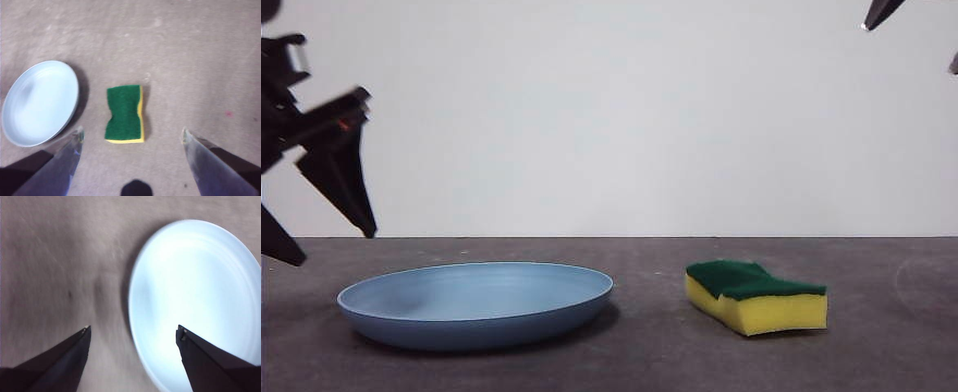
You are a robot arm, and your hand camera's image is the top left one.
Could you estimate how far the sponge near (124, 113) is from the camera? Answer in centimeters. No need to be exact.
About 32 centimeters.
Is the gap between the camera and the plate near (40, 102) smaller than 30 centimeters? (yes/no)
No.
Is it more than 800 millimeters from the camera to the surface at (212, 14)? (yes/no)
No.
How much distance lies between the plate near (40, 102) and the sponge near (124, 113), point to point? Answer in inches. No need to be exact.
Estimated: 9 inches.
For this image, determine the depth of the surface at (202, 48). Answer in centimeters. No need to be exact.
Its depth is about 36 centimeters.
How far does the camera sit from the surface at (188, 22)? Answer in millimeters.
About 392 millimeters.
